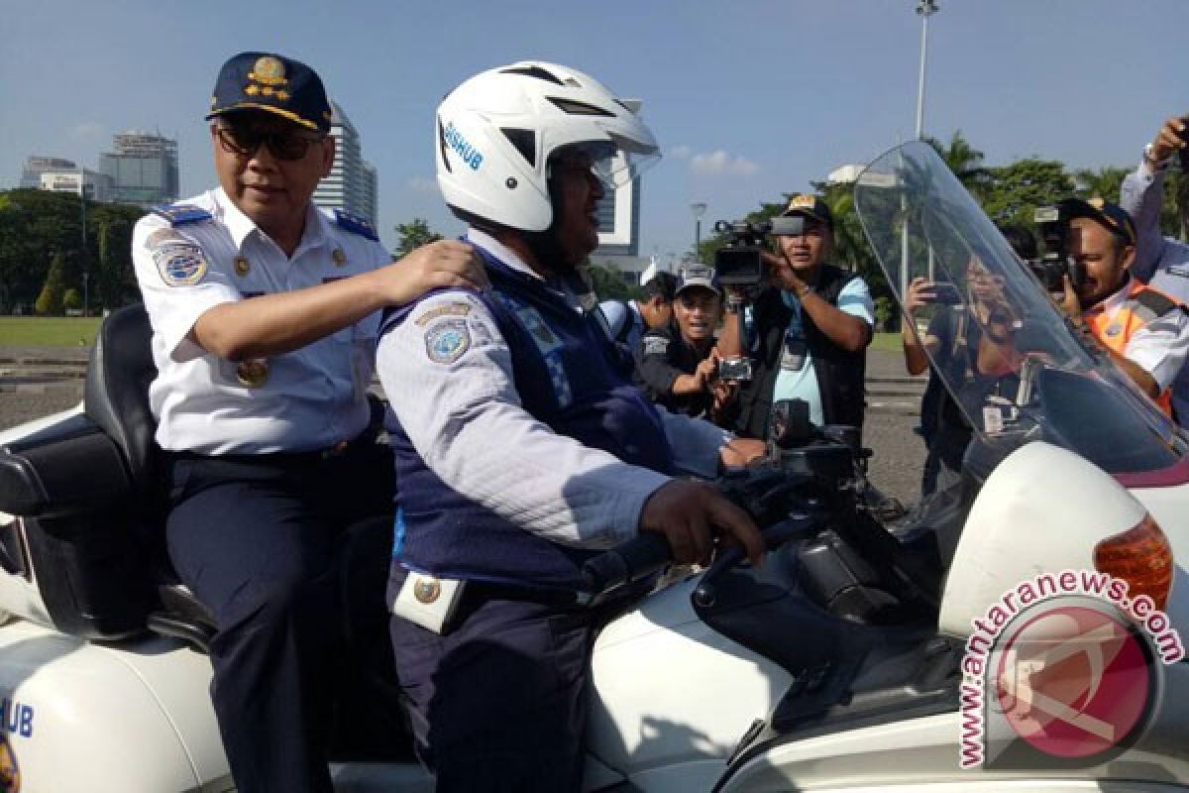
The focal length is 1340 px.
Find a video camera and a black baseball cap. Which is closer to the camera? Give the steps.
Video camera: pixel (749, 248), depth: about 328.2 cm
Black baseball cap: pixel (271, 89), depth: about 215.6 cm
Compare the depths: 215.6 < 328.2
Closer: black baseball cap
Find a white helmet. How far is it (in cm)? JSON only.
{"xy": [527, 137], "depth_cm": 185.0}
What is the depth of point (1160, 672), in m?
1.438
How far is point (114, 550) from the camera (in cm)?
200.0
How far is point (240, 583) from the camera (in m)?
1.867
